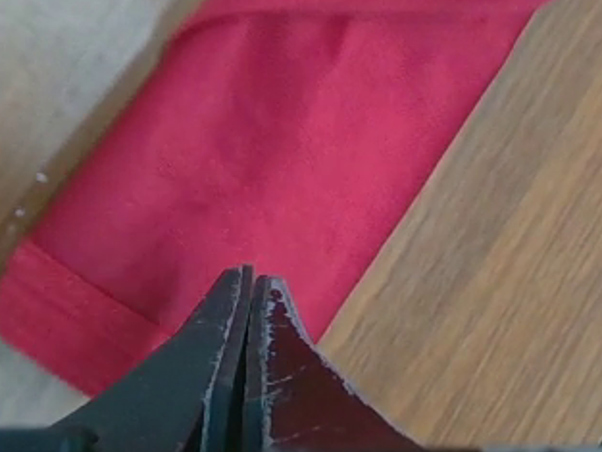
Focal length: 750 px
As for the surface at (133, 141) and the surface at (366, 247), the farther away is the surface at (366, 247).
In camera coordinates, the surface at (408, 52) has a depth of 0.206 m.
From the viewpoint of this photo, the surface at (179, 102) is 0.179 m away.
